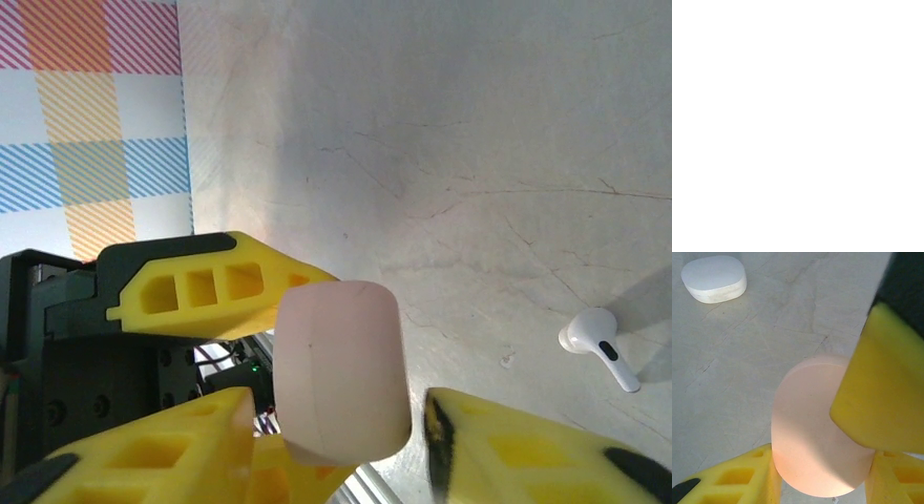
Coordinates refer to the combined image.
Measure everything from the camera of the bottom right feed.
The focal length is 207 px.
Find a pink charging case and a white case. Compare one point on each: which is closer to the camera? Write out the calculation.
Pink charging case: pixel (819, 436), depth ≈ 7.3 cm
White case: pixel (714, 279), depth ≈ 19.9 cm
Compare the depths: 7.3 < 19.9
Closer to the camera: pink charging case
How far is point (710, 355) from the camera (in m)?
0.200
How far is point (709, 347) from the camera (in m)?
0.203
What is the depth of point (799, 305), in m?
0.238
